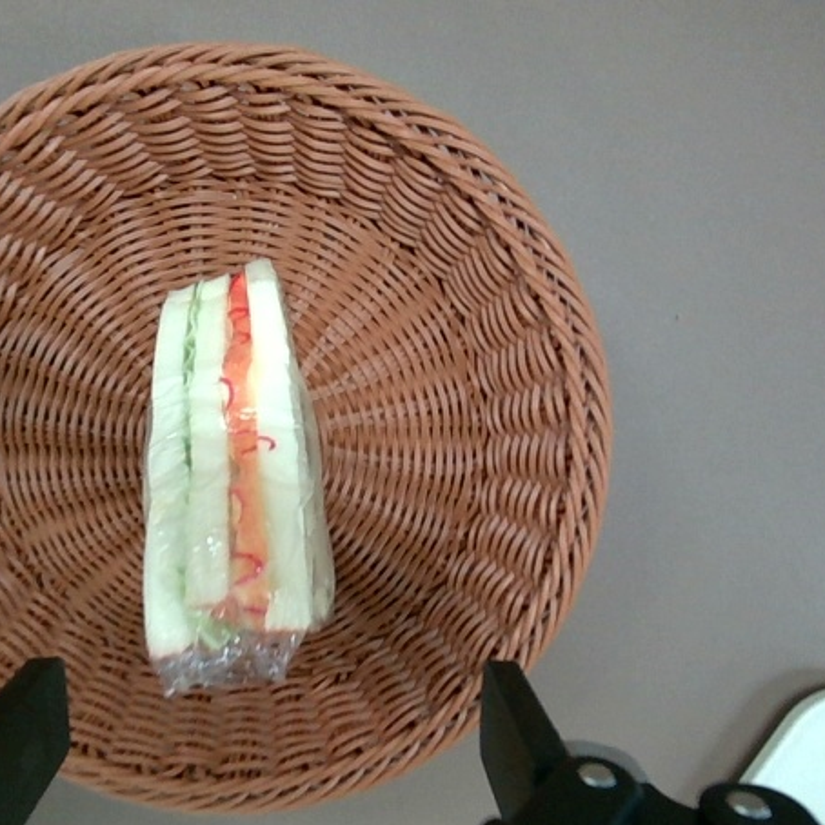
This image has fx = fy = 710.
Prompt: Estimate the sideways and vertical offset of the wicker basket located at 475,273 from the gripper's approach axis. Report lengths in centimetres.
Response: 6.9 centimetres to the right, 10.0 centimetres up

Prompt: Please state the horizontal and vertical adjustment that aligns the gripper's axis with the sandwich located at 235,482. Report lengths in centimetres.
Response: 1.7 centimetres to the left, 3.2 centimetres up

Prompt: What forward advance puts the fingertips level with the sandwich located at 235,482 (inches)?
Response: approx. 2.2 inches

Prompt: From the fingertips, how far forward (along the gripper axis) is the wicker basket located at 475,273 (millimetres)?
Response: approx. 130 millimetres

